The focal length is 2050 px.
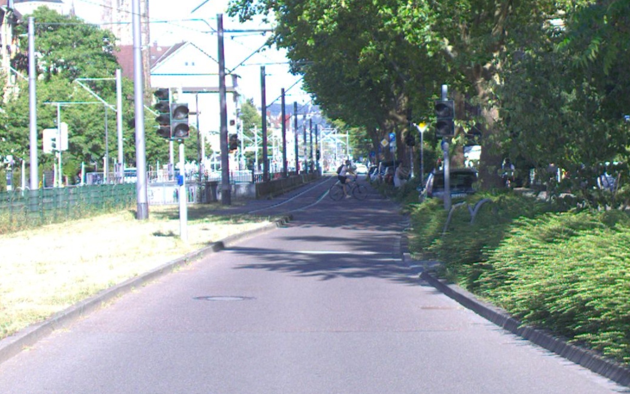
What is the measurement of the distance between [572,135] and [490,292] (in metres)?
2.47

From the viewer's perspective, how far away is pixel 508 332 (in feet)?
68.0

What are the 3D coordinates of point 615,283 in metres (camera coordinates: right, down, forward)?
(2.40, 0.68, 16.32)

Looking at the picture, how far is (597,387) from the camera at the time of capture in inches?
590

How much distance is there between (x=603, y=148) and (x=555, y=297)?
22.0 feet

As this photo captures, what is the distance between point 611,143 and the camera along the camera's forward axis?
24.7m

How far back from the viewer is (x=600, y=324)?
53.9ft

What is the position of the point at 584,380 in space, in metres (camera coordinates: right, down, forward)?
(2.05, 1.39, 15.64)

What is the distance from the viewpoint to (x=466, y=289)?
26.3m

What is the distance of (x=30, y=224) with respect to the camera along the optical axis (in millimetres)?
53590

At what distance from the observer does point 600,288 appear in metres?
16.4

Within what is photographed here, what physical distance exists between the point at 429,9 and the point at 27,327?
2517 cm

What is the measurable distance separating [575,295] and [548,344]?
3.69 ft

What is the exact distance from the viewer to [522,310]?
21206mm

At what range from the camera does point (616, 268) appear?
16.5m

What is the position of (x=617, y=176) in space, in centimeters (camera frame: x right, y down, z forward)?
(361, -25, 2448)
